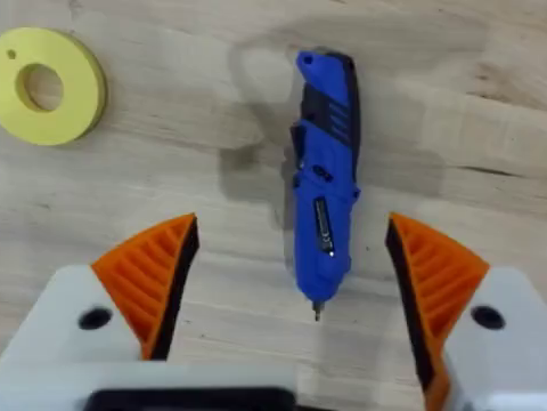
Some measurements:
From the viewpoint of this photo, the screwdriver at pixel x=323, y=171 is 12.8 in away.
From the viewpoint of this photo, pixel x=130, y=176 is 14.3 in away.
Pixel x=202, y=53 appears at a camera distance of 13.1 in.
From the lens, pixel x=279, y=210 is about 14.8 in away.
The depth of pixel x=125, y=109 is 13.6 in.
